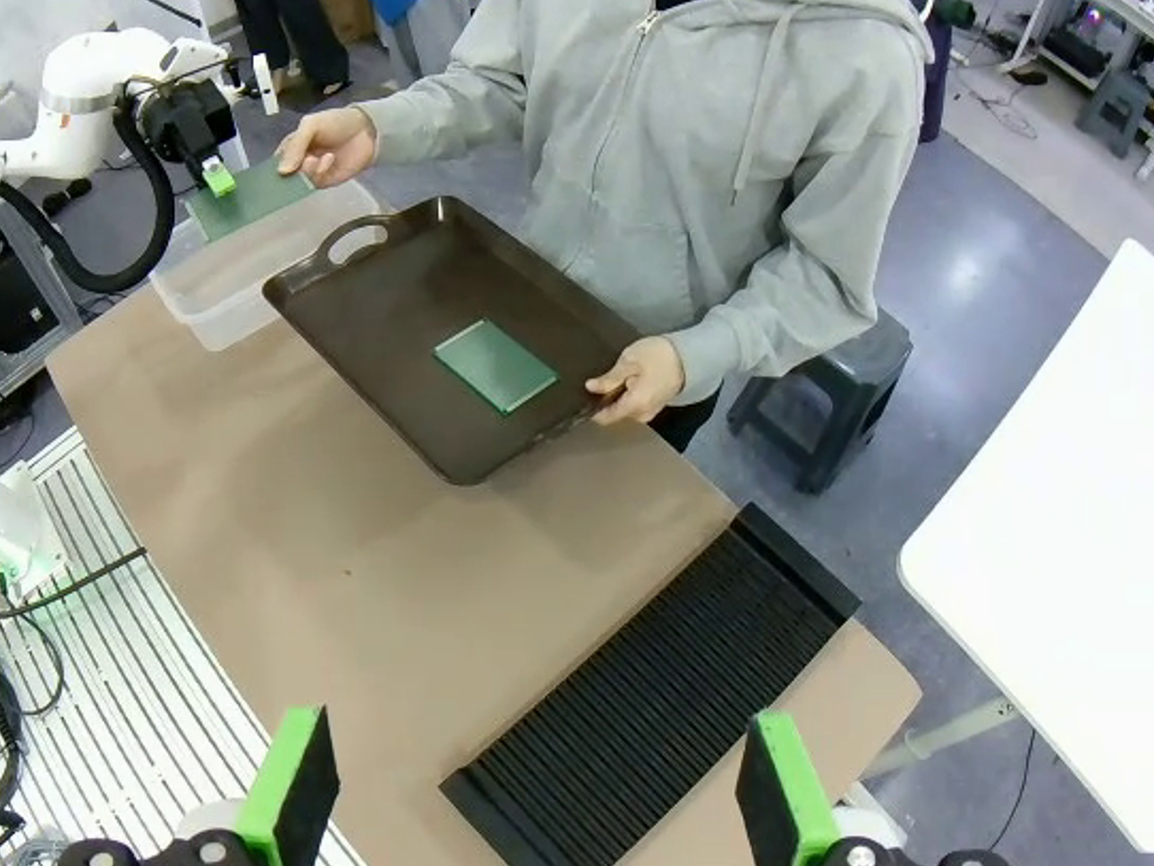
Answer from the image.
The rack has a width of 17.5 centimeters.
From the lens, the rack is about 78.6 centimeters away.
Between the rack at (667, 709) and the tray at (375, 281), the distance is 59.1 centimeters.
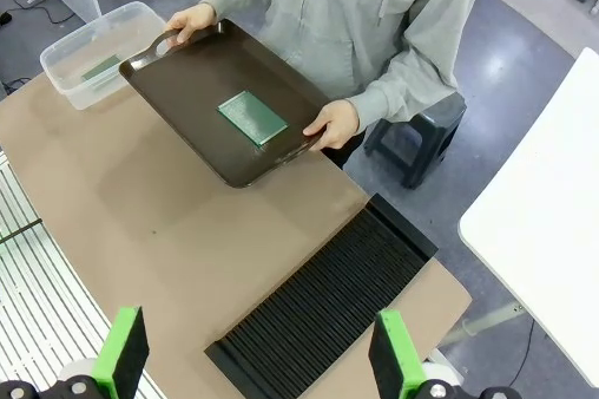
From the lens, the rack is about 78.5 centimeters away.
